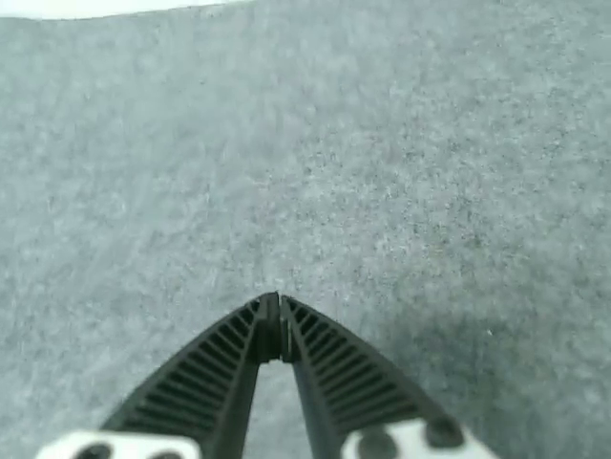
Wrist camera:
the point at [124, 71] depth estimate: 41.3 cm
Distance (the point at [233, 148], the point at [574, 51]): 27.5 cm
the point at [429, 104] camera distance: 32.6 cm
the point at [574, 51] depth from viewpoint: 33.5 cm
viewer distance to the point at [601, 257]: 23.8 cm
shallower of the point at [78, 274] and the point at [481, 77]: The point at [78, 274]
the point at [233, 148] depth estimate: 33.1 cm
